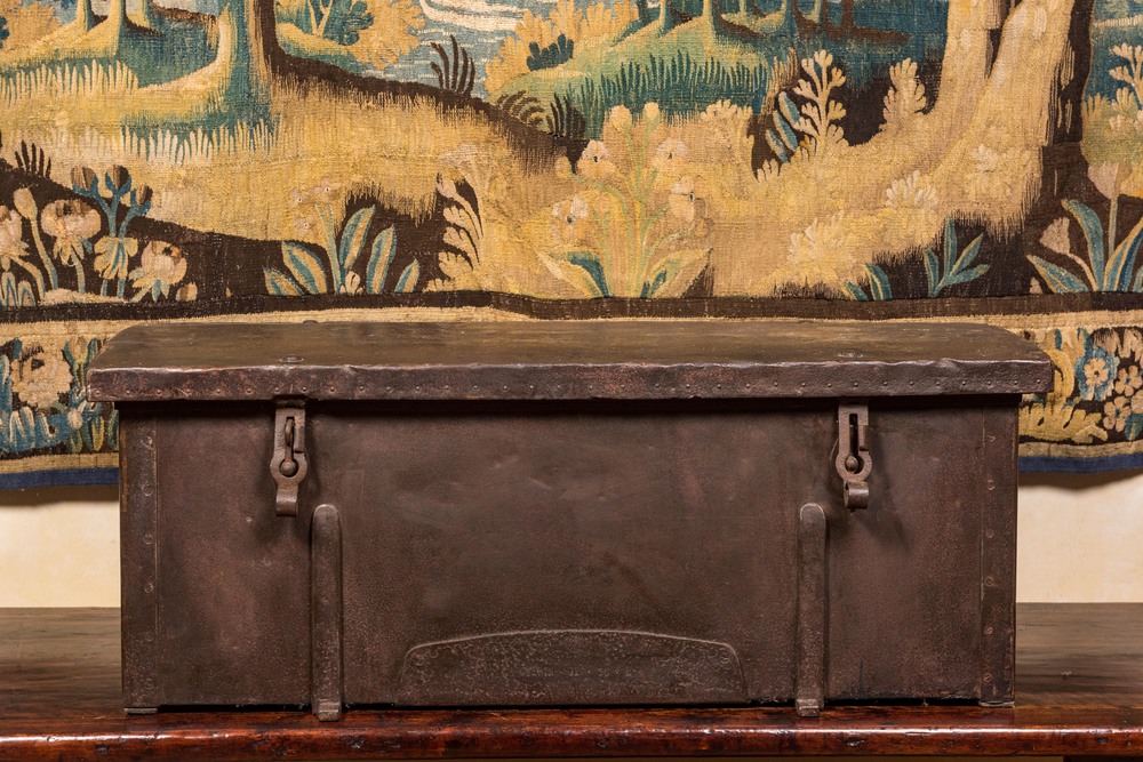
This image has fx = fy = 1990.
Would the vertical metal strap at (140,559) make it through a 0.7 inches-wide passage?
nope

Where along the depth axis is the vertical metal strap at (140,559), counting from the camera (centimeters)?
207.2 centimeters

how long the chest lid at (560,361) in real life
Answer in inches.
39.1 inches

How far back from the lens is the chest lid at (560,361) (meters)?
2.074 meters

